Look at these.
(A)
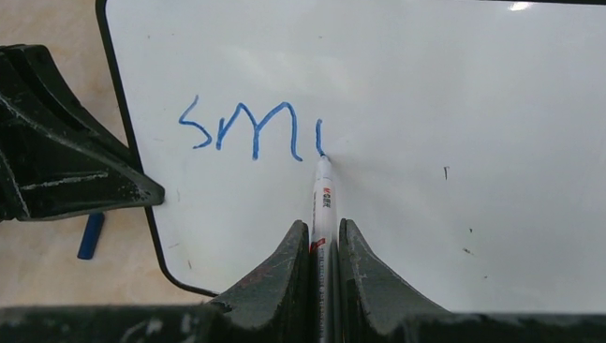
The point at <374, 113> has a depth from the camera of 19.2 centimeters.
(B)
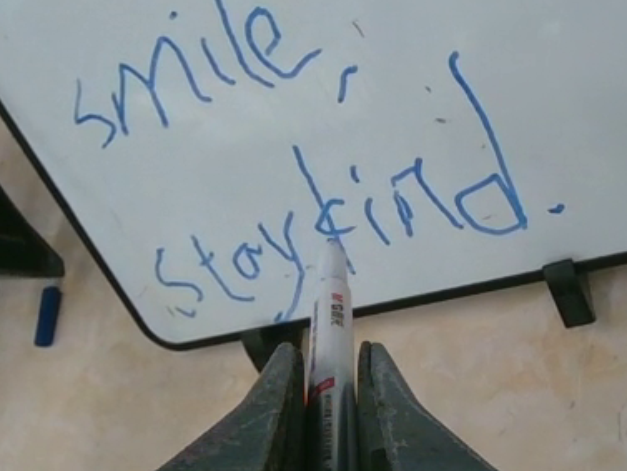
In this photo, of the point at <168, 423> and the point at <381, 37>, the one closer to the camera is the point at <381, 37>.
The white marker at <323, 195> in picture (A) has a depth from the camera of 17.0 centimeters.
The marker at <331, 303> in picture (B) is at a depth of 17.1 centimeters.
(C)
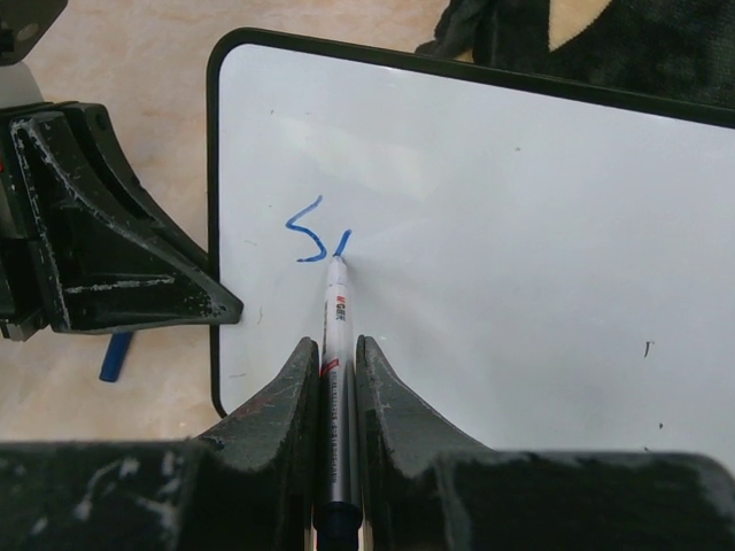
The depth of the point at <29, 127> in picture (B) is 36.7 centimeters.
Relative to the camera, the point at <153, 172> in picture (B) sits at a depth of 35.3 centimeters.
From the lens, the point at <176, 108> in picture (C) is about 44.6 centimeters away.
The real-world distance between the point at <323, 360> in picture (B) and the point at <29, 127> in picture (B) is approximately 28.2 centimeters.
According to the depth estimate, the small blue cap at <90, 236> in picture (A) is 36.8 centimeters from the camera.
